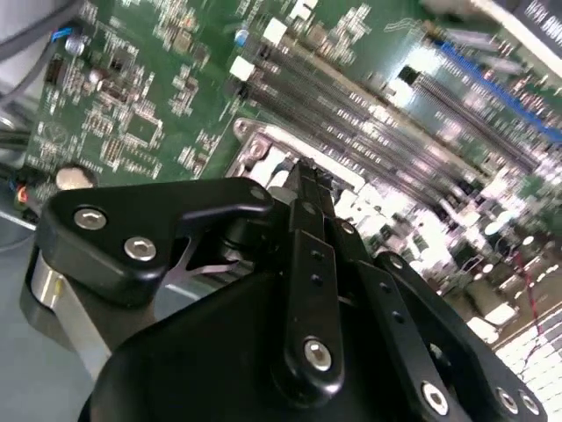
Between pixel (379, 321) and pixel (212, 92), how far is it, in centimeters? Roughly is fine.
14 centimeters
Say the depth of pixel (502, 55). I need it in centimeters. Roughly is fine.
12 centimeters
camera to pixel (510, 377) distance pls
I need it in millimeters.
85 millimeters
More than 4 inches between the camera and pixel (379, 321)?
No
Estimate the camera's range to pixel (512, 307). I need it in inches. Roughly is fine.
9 inches
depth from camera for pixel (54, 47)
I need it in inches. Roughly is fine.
6 inches
